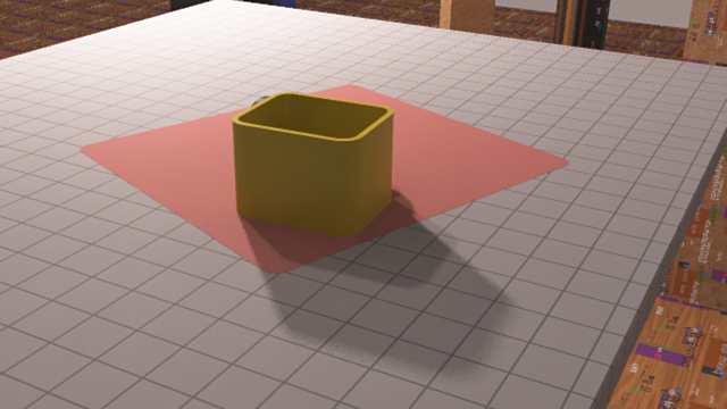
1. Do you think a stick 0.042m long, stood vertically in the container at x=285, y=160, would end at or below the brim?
yes
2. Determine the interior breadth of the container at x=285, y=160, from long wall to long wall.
roughly 0.080m
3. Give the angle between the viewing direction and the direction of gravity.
roughly 65 deg
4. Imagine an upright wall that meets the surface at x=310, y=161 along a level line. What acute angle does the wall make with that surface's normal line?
roughly 90 deg
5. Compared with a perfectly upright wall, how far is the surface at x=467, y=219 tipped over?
roughly 90 deg
